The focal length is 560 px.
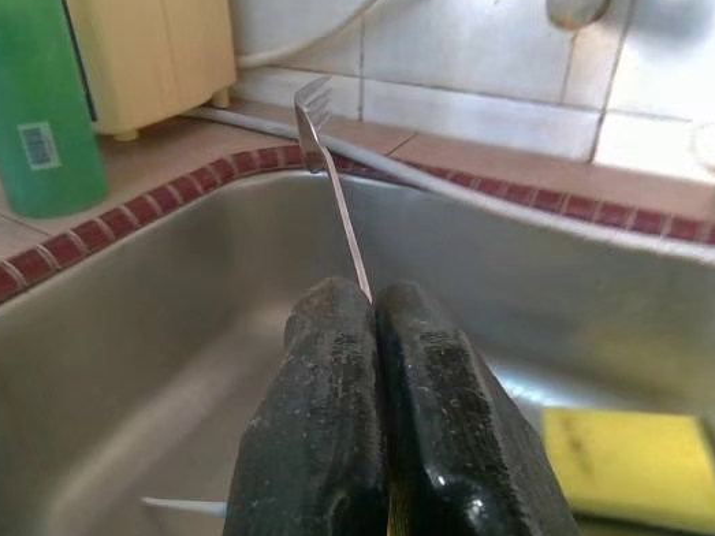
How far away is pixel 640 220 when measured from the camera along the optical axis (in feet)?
1.098

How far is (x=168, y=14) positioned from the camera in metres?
0.403

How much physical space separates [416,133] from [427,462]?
0.419m

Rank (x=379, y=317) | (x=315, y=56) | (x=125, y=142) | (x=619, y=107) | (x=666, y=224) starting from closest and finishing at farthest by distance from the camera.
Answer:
(x=379, y=317) < (x=666, y=224) < (x=619, y=107) < (x=125, y=142) < (x=315, y=56)

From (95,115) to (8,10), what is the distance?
0.115 meters

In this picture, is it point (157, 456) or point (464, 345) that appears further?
point (157, 456)

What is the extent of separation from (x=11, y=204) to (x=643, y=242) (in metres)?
0.375

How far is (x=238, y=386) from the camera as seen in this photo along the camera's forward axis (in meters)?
0.420

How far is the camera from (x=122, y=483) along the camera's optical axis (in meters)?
0.338

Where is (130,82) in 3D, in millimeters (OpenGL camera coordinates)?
(-161, 131, -383)

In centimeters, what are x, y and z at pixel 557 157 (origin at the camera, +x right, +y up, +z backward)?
(14.6, 8.1, -41.1)

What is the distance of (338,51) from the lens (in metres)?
0.461

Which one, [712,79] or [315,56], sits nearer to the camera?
[712,79]

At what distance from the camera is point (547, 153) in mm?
416

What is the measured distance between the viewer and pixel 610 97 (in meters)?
0.381

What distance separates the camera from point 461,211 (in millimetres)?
371

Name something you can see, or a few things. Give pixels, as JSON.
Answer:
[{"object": "tines", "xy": [312, 99]}]

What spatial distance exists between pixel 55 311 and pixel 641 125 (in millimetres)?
387
